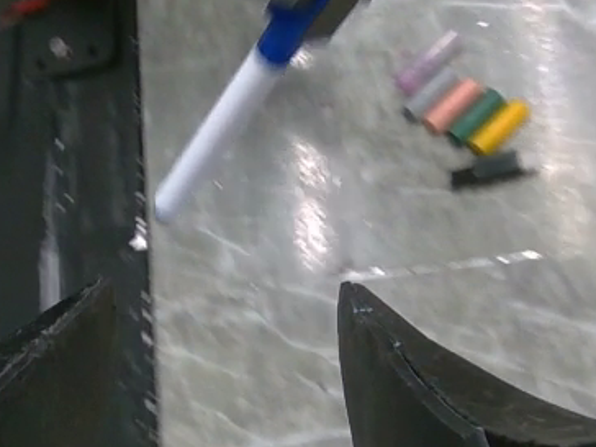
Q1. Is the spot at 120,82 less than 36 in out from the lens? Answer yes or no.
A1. Yes.

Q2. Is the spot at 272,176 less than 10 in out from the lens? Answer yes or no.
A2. No.

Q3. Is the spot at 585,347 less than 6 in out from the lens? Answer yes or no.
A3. No.

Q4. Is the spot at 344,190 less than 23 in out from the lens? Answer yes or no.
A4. Yes.

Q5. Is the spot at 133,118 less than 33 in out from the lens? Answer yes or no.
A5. Yes.

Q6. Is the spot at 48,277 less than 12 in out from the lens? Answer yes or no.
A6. No.

